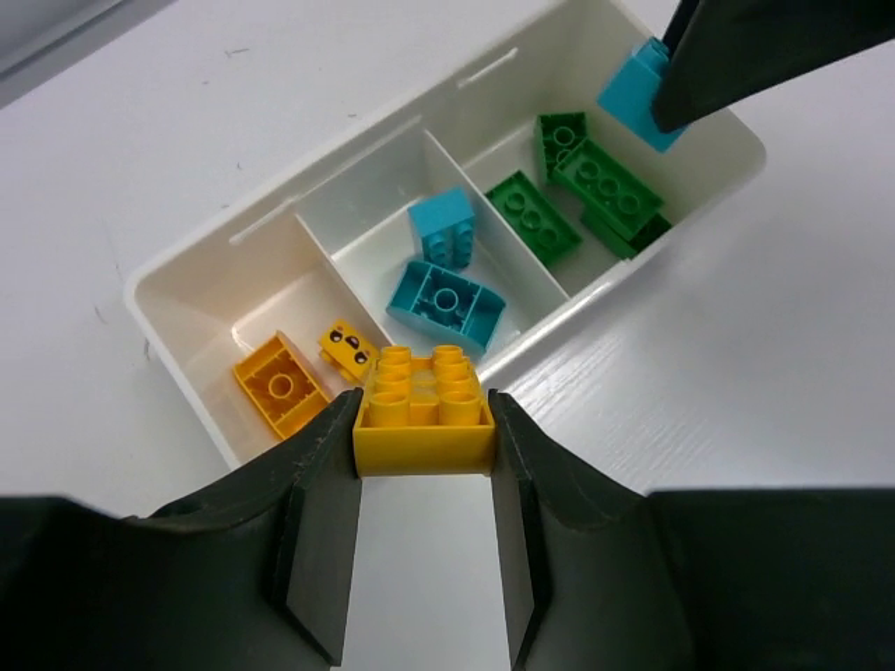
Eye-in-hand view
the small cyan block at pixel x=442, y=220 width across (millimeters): 31
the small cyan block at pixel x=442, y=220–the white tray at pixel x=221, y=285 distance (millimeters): 128
